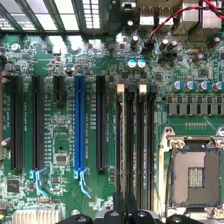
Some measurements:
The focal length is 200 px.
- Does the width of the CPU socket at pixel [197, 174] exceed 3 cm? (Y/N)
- Y
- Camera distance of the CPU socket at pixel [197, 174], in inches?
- 7.9 in, roughly.
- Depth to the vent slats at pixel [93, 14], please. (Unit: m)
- 0.162 m from the camera.
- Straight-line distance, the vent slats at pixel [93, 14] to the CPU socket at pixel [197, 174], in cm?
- Straight line: 17.9 cm.
